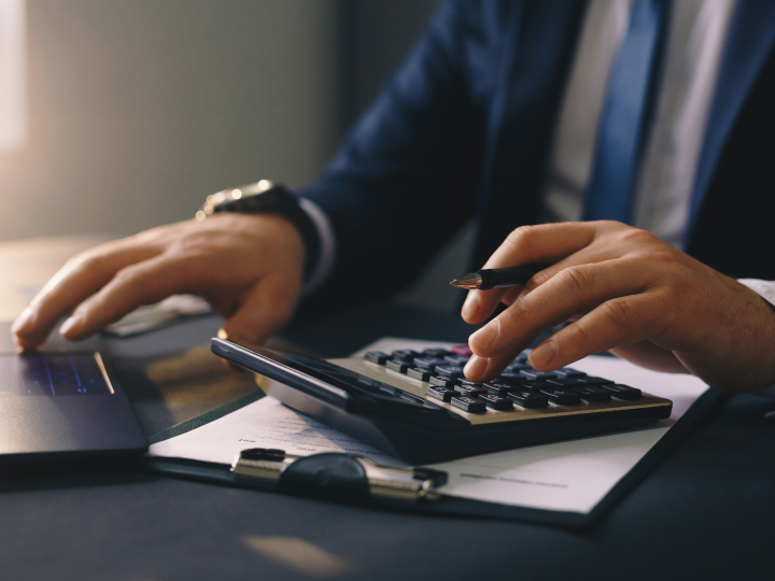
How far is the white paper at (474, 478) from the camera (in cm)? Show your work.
Endpoints: (150, 453), (704, 384)
Actual size ≈ 29.9 cm
Size in pixels = √((704 − 150)² + (453 − 384)²) = 558 px
Focal length ≈ 670 px
Depth = focal length × actual size / size in pixels = 670 × 29.9 / 558 = 35.9 cm
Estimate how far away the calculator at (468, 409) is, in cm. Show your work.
Endpoints: (262, 388), (672, 403)
Actual size ≈ 23.3 cm
Size in pixels = √((672 − 262)² + (403 − 388)²) = 410 px
Depth = focal length × actual size / size in pixels = 670 × 23.3 / 410 = 38.1 cm
